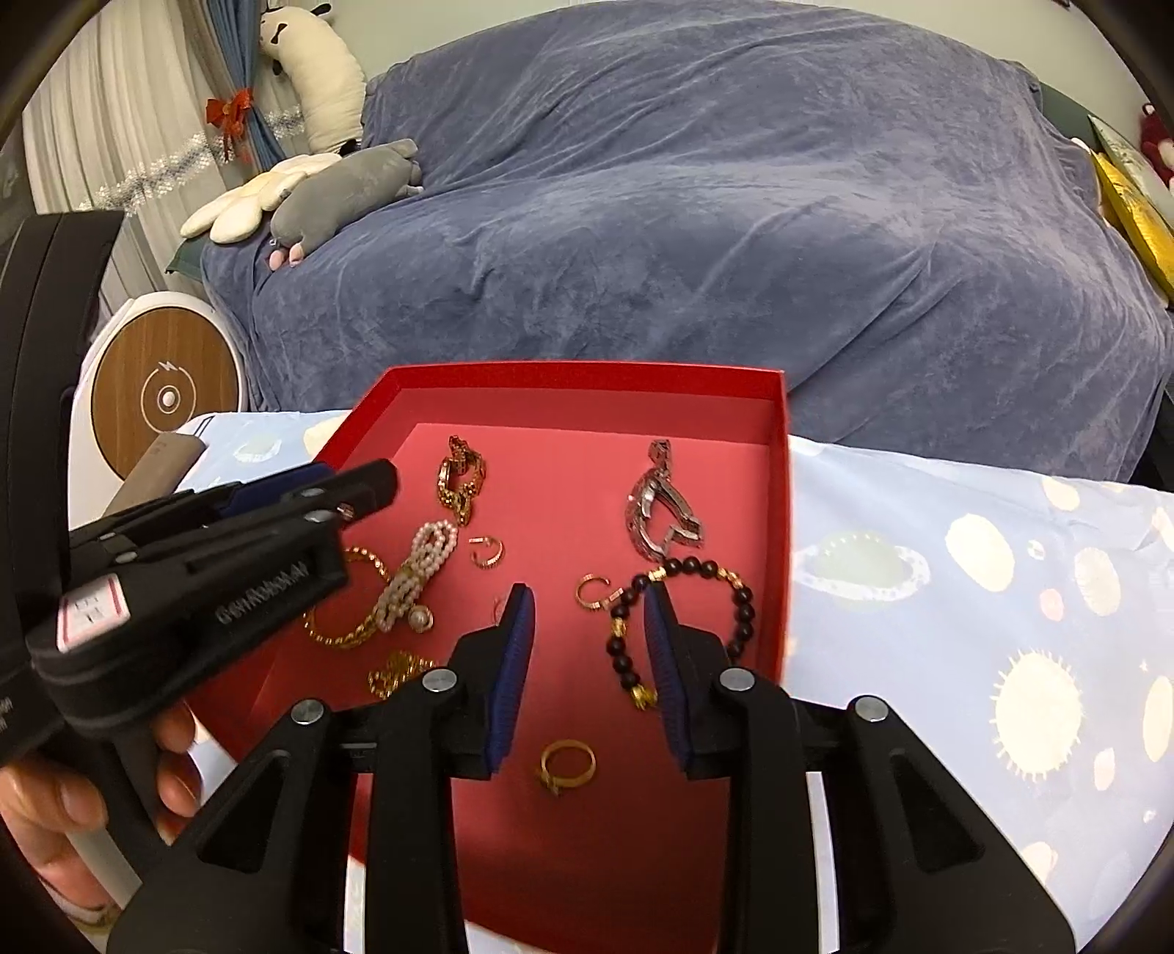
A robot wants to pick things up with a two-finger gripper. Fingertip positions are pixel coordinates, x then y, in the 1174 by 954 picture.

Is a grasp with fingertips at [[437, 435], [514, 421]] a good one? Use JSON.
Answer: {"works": false, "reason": "misses"}

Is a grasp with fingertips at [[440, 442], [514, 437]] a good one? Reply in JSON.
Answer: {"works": false, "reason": "slips"}

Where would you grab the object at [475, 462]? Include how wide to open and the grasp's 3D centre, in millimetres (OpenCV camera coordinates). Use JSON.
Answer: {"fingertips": [[426, 482], [500, 475]], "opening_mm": 47, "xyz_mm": [-71, 1, 250]}

